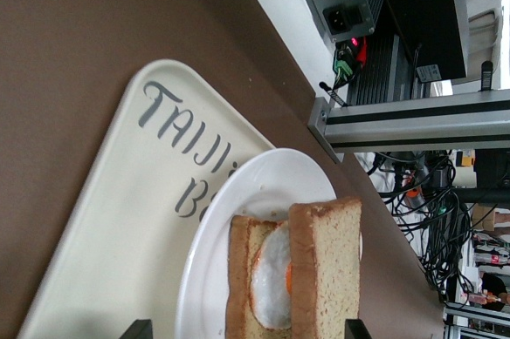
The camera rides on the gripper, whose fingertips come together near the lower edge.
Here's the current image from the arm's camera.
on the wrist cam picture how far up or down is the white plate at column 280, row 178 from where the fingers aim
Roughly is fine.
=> up 3 inches
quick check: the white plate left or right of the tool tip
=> right
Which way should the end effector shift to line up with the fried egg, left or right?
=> right
